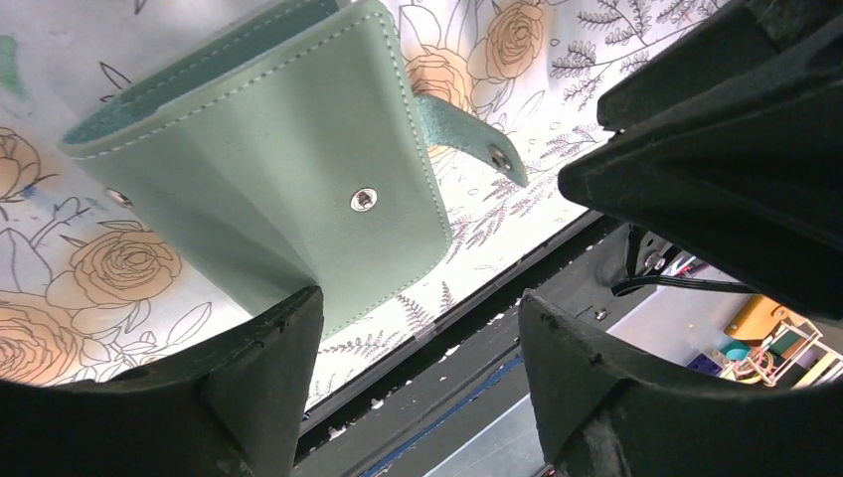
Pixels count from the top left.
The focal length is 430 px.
If the camera had to dodge the cloth at (109, 303), which way should it dodge, left or right? Answer: right
To fix the centring error on the cloth at (109, 303), should the camera be rotated left or right? Answer: left
